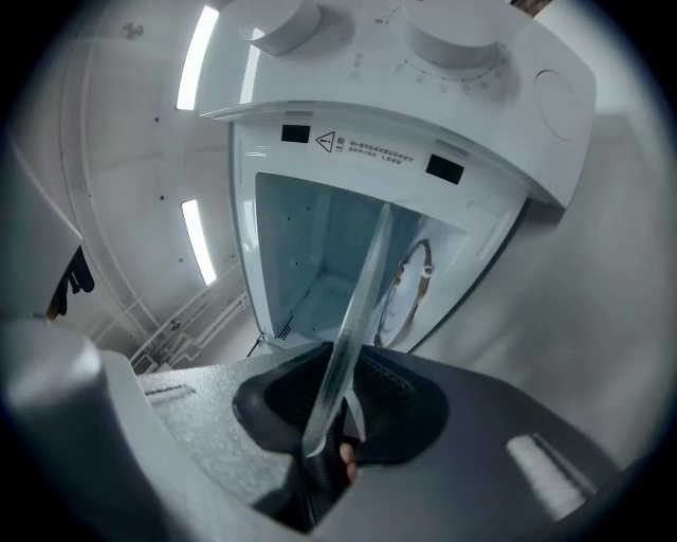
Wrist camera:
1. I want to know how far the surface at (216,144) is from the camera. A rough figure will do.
Its depth is about 167 centimeters.
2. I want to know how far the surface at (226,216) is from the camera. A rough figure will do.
Its depth is about 249 centimeters.
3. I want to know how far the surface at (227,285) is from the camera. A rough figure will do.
Its depth is about 276 centimeters.
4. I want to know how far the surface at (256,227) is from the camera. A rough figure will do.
Its depth is about 15 centimeters.
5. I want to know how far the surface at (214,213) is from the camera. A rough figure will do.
Its depth is about 220 centimeters.
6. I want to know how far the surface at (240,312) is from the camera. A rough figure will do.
Its depth is about 273 centimeters.
